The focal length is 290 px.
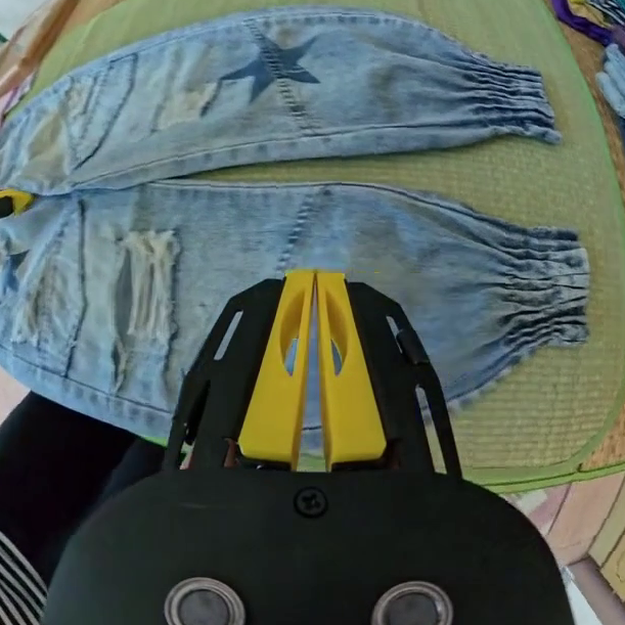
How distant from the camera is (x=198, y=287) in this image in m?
0.208

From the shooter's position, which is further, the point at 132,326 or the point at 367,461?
the point at 132,326

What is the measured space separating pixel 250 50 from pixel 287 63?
0.168 feet

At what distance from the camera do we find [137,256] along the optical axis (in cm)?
21.7

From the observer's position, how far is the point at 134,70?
0.226 meters

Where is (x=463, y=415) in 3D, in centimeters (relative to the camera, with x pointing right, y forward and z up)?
(10.4, 17.9, -7.4)

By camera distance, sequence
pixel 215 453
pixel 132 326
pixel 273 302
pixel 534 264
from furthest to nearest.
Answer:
pixel 132 326, pixel 534 264, pixel 273 302, pixel 215 453

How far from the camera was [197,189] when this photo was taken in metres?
0.209

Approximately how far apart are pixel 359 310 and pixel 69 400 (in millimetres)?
303

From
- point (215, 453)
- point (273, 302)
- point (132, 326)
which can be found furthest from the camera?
point (132, 326)

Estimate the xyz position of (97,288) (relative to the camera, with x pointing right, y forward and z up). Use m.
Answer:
(-0.202, 0.225, 0.017)

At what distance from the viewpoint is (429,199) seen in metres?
0.178

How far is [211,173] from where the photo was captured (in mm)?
209

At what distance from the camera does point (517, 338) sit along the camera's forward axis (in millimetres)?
168

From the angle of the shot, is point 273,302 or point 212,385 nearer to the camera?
point 212,385

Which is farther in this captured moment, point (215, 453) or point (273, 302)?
point (273, 302)

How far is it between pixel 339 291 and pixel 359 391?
42mm

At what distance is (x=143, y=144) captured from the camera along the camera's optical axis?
0.714 feet

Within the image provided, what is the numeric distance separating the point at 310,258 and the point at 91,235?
226 mm

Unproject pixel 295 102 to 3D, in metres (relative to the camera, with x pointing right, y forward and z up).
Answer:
(-0.014, 0.194, 0.169)

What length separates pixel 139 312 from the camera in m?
0.215

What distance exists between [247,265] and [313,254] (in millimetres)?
49

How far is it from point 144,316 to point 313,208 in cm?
16.1
